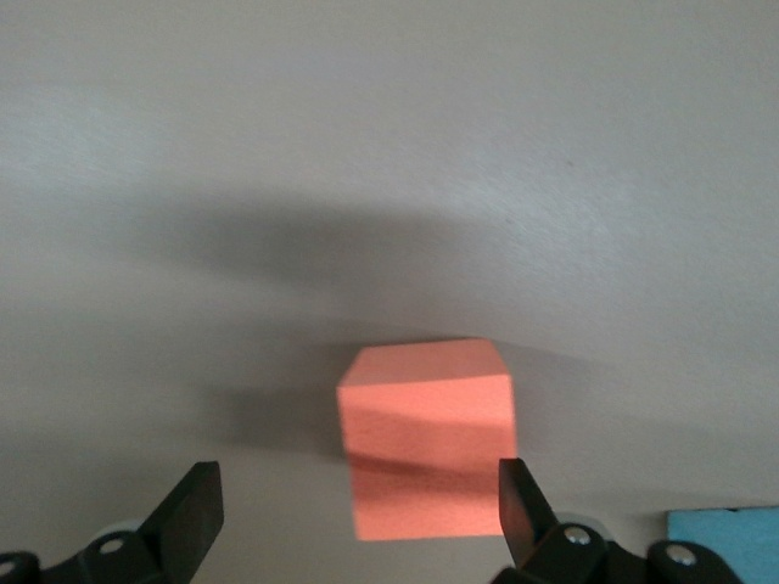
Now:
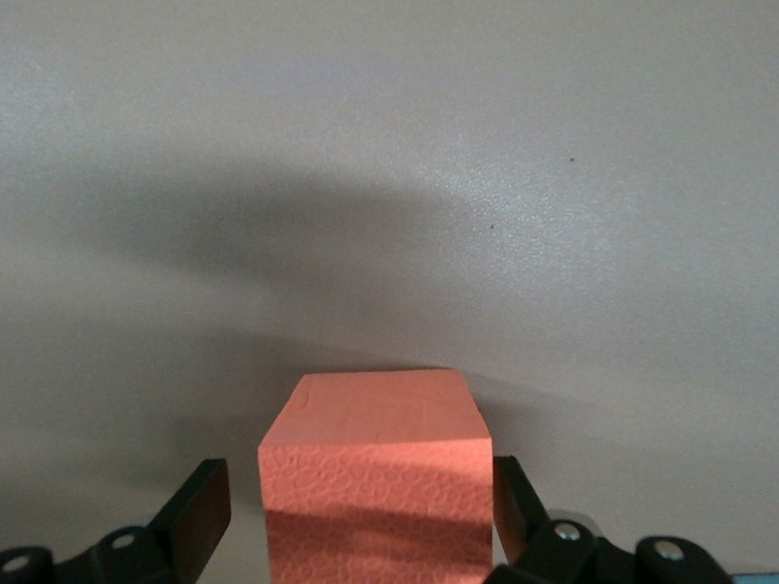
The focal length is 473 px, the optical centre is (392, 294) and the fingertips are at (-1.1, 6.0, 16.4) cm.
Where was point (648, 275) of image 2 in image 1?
[642, 254]
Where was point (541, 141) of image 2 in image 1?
[543, 150]
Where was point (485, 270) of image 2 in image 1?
[503, 256]
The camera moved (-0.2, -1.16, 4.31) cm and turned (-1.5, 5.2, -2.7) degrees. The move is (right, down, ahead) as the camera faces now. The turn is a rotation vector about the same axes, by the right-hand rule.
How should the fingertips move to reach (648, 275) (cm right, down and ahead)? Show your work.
Same point in image 1: (642, 254)
Lens distortion: small
With the camera's turn undone = (642, 254) rotated by (1.5, -5.2, 2.7) degrees = (592, 254)
Disparity in x = 592 − 648 = -56 px
Pixels from centre = 592 − 392 = 200 px
Depth = (focal length × move right − pixels from centre × move ahead) / disparity = (473 × (-0.2) − 200 × 4.31) / (-56) = (-94.6 − 862) / (-56) = -956.6 / (-56) = 17.1 cm
Right of the camera = (x − centre x) × depth / focal length = (648 − 392) × 17.1 / 473 = 9.3 cm
Down from the camera = (y − centre y) × depth / focal length = (275 − 294) × 17.1 / 473 = -0.7 cm
Offset = (right, down, depth) − fingertips = (9.3, -0.7, 17.1) − (-1.1, 6.0, 16.4) = (10.4, -6.7, 0.7) cm
If I closed now, would that point be between the fingertips? no
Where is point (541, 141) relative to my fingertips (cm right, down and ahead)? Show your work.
Same point in image 1: (543, 150)
Lens distortion: small
With the camera's turn undone = (543, 150) rotated by (1.5, -5.2, 2.7) degrees = (505, 146)
Disparity in x = 505 − 541 = -36 px
Pixels from centre = 505 − 392 = 113 px
Depth = (focal length × move right − pixels from centre × move ahead) / disparity = (473 × (-0.2) − 113 × 4.31) / (-36) = (-94.6 − 487.03) / (-36) = -581.63 / (-36) = 16.2 cm
Right of the camera = (x − centre x) × depth / focal length = (541 − 392) × 16.2 / 473 = 5.1 cm
Down from the camera = (y − centre y) × depth / focal length = (141 − 294) × 16.2 / 473 = -5.2 cm
Offset = (right, down, depth) − fingertips = (5.1, -5.2, 16.2) − (-1.1, 6.0, 16.4) = (6.2, -11.2, -0.2) cm
If I closed now, would that point be between the fingertips? no
